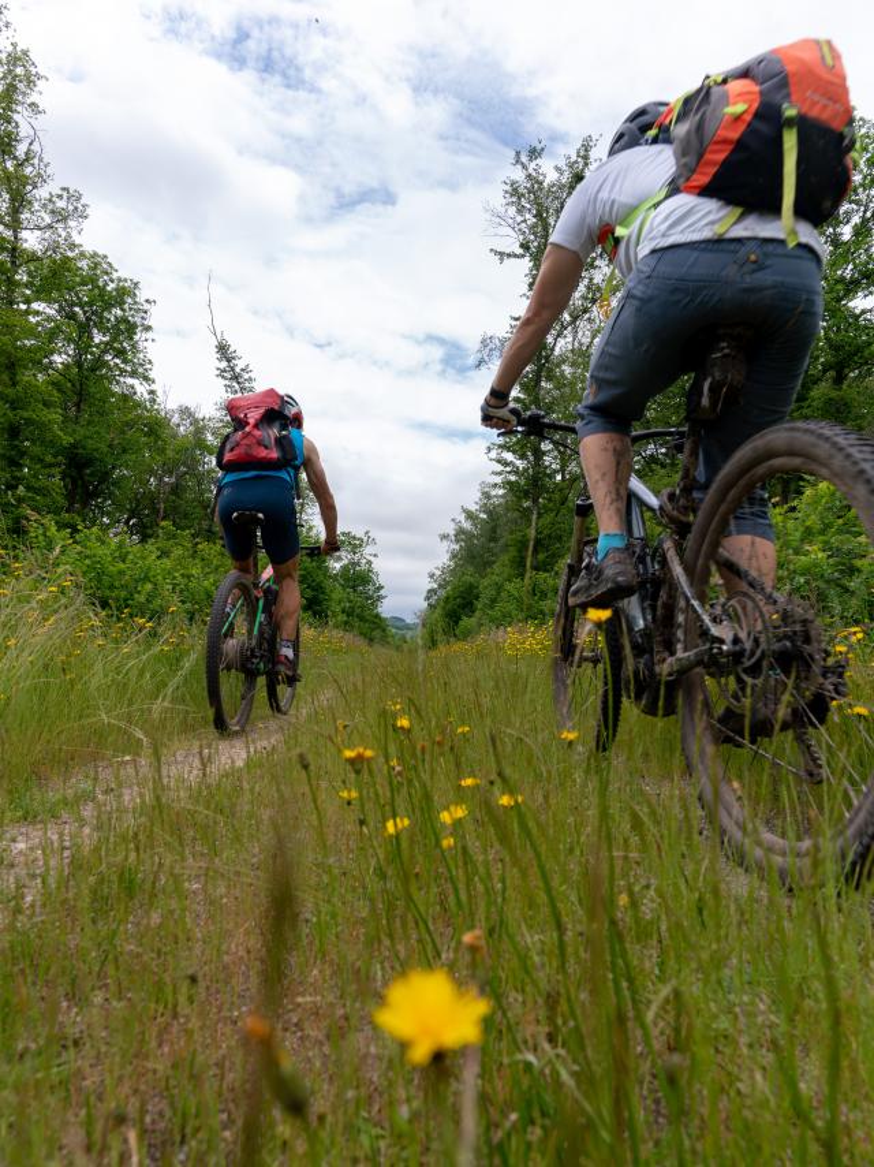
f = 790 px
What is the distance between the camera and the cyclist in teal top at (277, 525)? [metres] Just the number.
3.92
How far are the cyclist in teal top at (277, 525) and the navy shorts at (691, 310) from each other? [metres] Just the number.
2.61
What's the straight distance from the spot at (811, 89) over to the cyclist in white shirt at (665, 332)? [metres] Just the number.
0.50
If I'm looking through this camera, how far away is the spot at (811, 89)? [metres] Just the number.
1.48
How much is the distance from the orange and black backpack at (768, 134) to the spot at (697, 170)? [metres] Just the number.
0.14
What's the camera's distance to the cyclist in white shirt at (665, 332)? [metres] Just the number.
1.75
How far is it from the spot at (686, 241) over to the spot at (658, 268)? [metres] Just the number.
0.07
